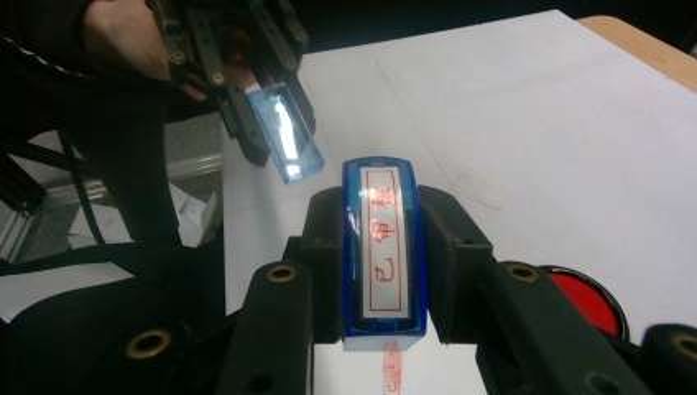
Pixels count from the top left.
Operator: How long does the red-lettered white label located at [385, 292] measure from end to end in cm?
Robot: 3.8 cm
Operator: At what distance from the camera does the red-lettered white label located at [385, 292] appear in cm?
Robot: 8.5 cm
